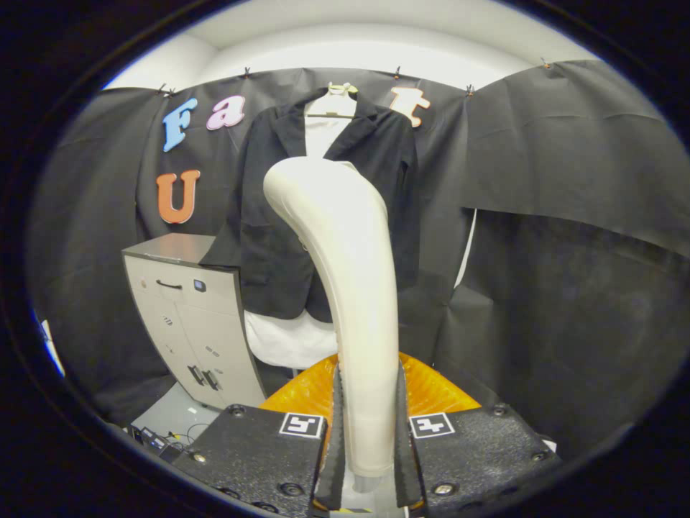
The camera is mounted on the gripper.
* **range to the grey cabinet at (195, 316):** 23.6 inches
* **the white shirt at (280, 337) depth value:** 21.2 inches
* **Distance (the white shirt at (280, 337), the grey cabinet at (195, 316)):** 12.7 inches
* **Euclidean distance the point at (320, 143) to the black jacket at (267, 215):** 9.1 inches
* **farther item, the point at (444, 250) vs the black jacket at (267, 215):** the point at (444, 250)
